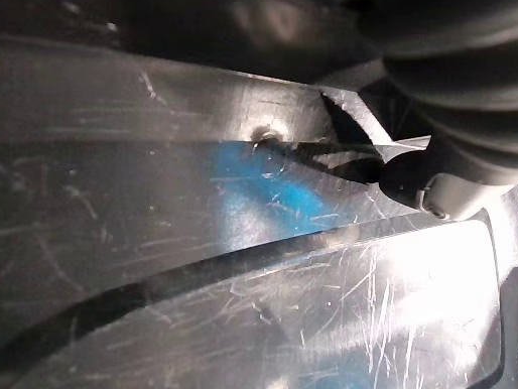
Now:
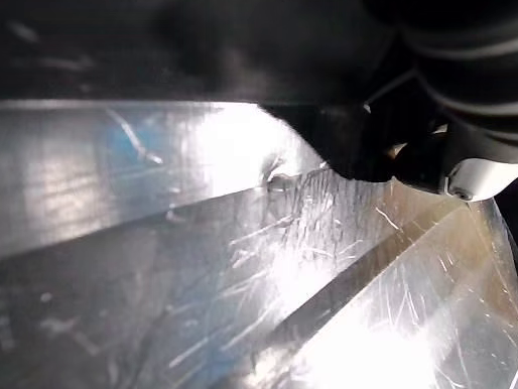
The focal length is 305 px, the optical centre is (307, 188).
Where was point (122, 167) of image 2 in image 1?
moved
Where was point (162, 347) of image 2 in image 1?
moved
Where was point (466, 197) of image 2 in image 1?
on the gripper
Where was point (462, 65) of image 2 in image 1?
on the gripper
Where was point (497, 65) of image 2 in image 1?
on the gripper
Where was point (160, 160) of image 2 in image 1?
moved
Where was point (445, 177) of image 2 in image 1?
on the gripper
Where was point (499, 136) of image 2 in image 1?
on the gripper
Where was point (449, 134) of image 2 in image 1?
on the gripper
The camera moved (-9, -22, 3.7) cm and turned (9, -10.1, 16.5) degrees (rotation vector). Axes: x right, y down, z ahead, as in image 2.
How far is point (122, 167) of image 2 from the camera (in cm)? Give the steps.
Match in image 1: it moved, so can't triangulate
Estimated depth ≈ 7.2 cm
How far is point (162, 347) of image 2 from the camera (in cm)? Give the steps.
Match in image 1: it moved, so can't triangulate
Estimated depth ≈ 8.0 cm
